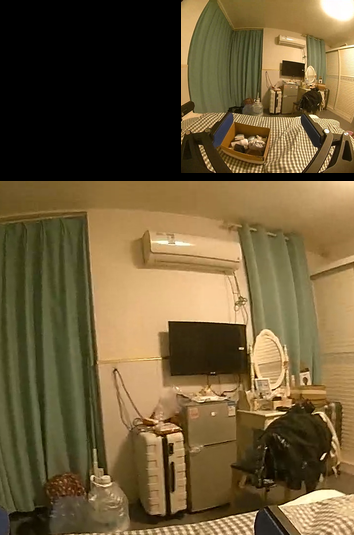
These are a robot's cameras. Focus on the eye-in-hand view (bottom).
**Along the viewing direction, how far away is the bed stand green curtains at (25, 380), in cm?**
Close to 206.9 cm.

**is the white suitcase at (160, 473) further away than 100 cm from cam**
Yep

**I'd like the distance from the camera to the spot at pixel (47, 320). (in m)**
It's about 2.172 m away.

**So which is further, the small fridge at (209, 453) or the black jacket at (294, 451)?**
The small fridge, it's more distant.

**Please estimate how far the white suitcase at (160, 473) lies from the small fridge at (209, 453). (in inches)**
roughly 15.2 in

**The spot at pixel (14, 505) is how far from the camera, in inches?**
Around 73.5 in.

